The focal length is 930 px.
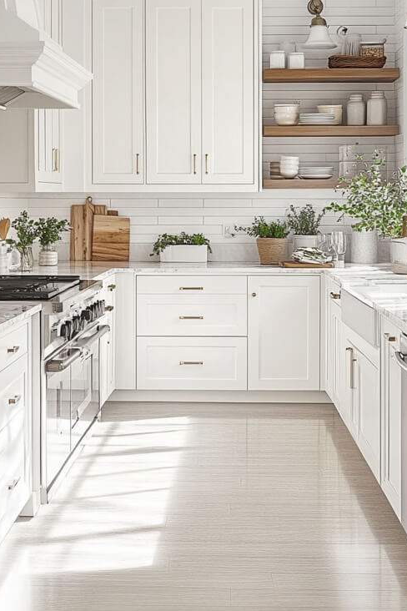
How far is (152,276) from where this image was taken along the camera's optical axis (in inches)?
233

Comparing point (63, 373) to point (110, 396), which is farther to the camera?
point (110, 396)

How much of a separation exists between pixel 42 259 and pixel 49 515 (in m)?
2.12

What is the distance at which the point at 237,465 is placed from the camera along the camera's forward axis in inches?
184

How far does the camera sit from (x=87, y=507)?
13.4ft

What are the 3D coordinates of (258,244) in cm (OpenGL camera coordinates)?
(37, 41, -624)

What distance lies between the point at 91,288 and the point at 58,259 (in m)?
1.69

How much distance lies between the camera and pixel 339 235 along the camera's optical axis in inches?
233

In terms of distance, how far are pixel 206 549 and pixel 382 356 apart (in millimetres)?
1034

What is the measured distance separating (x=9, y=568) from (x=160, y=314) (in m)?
2.68

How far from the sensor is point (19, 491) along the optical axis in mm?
3675

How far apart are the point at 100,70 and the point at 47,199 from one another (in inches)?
38.2

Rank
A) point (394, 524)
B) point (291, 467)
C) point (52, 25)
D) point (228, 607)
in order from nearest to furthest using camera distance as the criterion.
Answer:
point (228, 607) → point (394, 524) → point (291, 467) → point (52, 25)

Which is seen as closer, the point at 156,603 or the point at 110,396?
the point at 156,603

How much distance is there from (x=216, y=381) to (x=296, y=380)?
51 cm

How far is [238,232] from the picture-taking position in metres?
6.49

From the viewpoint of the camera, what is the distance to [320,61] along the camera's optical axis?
636 cm

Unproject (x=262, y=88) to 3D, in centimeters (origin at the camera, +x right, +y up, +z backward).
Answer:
(41, 149, -629)

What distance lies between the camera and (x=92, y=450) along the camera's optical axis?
497cm

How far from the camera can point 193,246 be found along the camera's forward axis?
6186mm

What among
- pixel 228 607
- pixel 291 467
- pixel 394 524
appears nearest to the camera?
pixel 228 607

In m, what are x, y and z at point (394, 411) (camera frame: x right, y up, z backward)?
(0.72, -0.40, -3.57)
